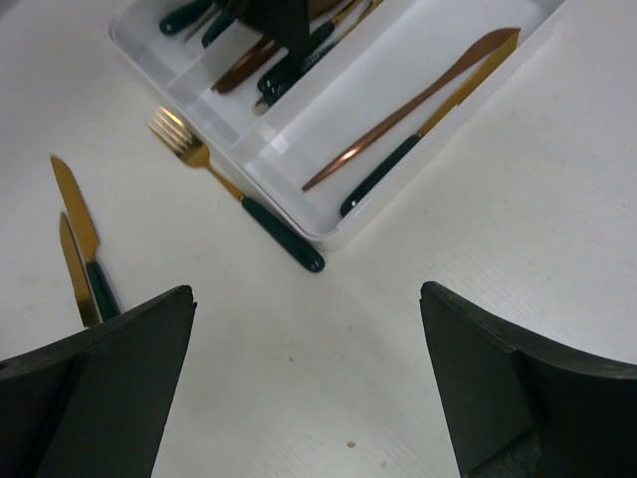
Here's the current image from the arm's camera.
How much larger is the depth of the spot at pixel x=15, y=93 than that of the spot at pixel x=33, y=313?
2 inches.
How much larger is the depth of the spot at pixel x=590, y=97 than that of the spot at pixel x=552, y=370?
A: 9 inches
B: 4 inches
A
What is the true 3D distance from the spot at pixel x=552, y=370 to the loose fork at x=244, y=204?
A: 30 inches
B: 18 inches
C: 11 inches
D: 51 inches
C
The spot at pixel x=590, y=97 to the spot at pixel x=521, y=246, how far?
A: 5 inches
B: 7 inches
A
